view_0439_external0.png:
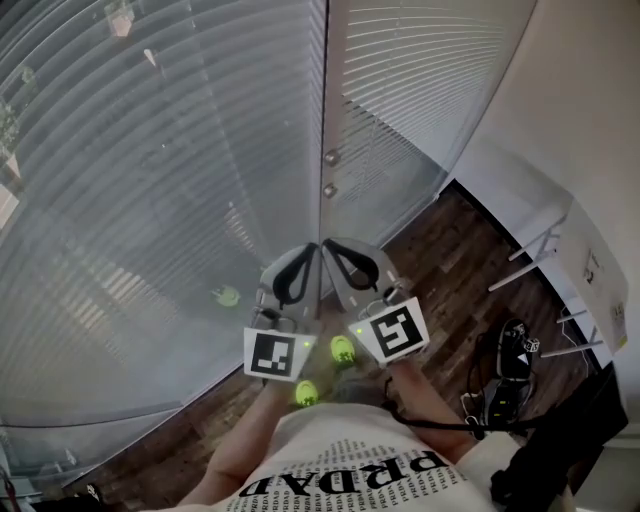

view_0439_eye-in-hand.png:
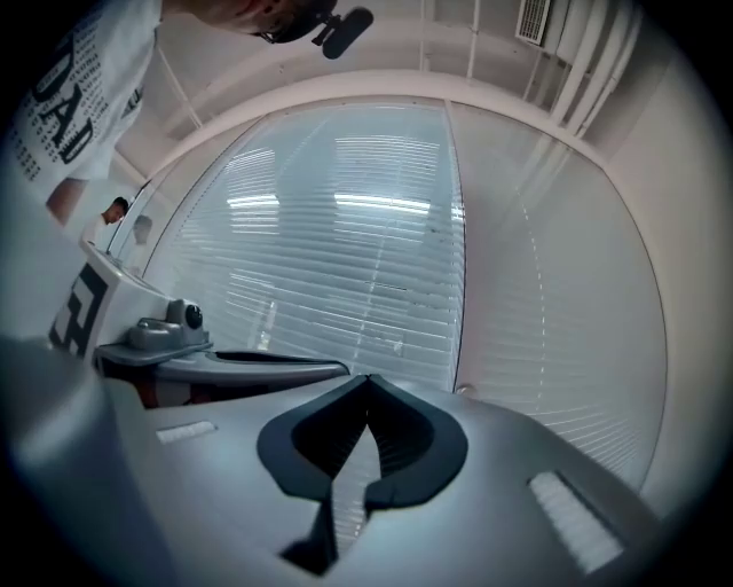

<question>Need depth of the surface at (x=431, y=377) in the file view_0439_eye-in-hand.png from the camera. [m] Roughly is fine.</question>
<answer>0.24</answer>
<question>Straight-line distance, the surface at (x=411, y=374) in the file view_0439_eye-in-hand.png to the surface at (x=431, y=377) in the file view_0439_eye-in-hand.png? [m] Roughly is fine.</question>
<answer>0.03</answer>
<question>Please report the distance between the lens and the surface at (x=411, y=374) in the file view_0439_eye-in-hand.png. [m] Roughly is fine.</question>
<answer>0.25</answer>
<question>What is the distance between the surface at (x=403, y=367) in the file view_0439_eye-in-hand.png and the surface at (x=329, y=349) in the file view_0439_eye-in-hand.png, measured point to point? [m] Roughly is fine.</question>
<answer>0.12</answer>
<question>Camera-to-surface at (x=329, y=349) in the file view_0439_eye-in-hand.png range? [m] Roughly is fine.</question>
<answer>0.28</answer>
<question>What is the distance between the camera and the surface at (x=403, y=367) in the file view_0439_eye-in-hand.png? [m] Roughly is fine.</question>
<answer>0.25</answer>
